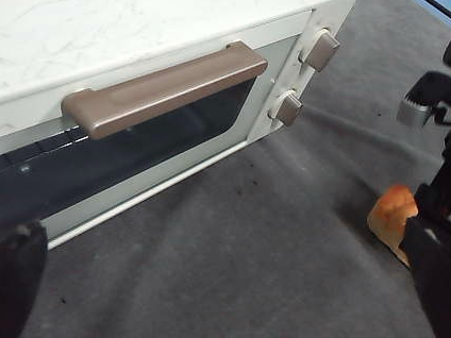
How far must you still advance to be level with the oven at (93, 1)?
Close to 187 mm.

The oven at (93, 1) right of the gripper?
nope

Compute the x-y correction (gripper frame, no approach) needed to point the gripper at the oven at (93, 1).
The gripper should go 80 mm to the left and 35 mm up.

